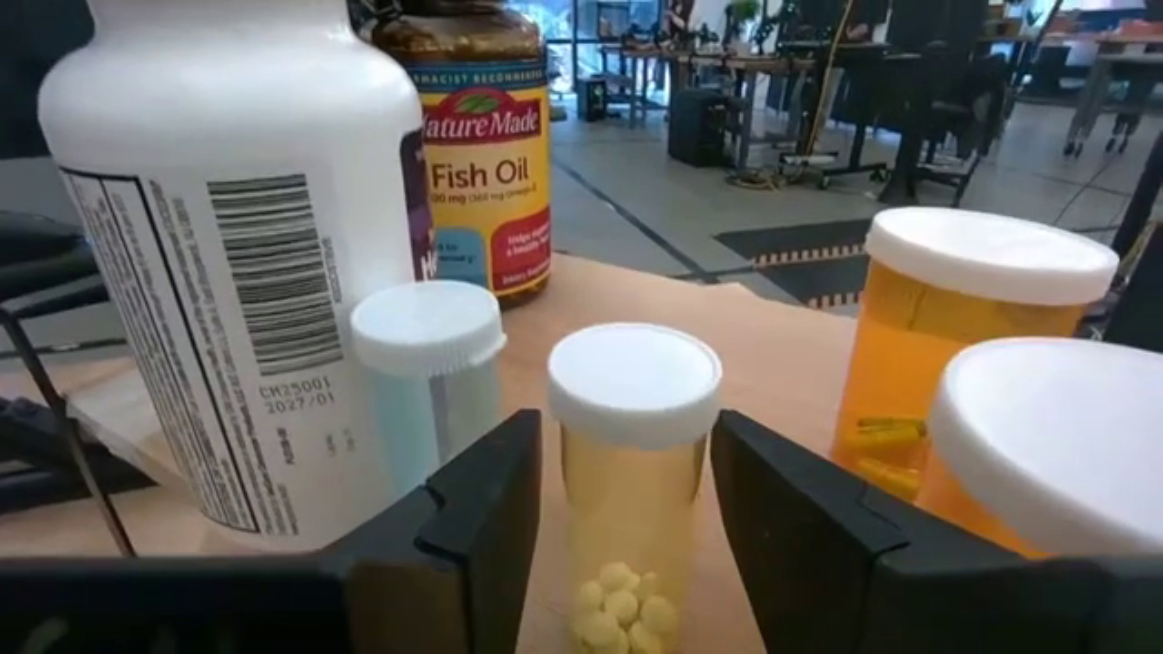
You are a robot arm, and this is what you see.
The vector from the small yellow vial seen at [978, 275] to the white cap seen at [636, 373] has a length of 3 inches.
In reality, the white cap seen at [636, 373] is 1 inch wide.
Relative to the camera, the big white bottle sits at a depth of 4 inches.
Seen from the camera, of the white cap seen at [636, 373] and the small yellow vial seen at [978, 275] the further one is the small yellow vial.
